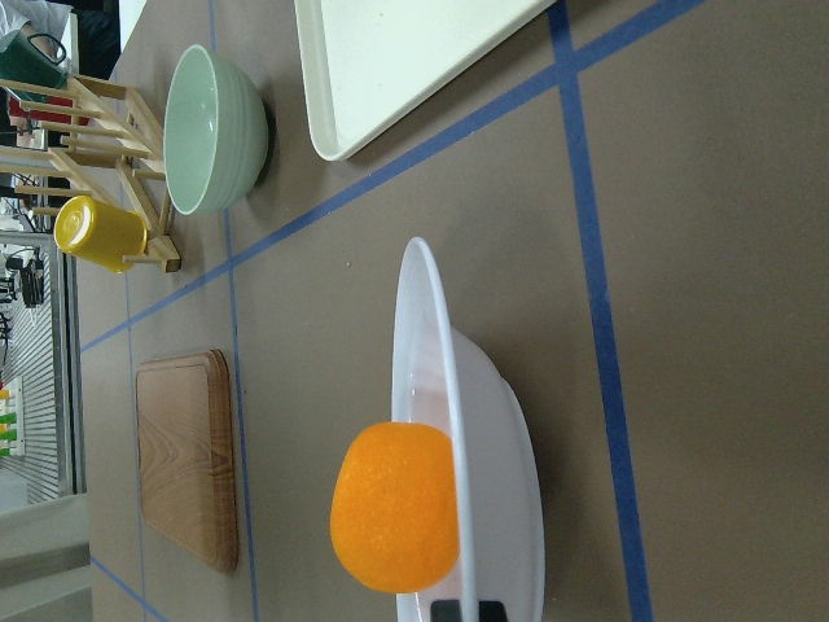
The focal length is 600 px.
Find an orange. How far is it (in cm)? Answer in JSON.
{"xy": [393, 508], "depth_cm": 21.6}
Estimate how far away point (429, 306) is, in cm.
28.5
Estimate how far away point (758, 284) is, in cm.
20.3
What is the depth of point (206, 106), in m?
0.54
